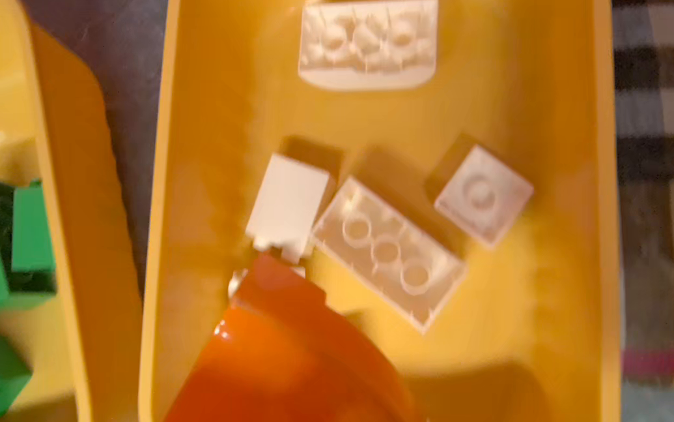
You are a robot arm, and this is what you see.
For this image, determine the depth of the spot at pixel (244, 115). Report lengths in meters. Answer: Estimated at 0.229 m.
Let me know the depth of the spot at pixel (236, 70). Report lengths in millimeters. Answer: Somewhere near 224 mm.
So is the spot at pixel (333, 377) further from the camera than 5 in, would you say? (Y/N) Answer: N
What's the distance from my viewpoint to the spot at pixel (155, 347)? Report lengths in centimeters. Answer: I'd estimate 16.2 cm.
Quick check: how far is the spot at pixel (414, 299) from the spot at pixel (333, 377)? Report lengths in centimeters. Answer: Estimated: 12.2 cm.
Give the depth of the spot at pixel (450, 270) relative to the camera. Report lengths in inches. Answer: Looks like 7.4 in.
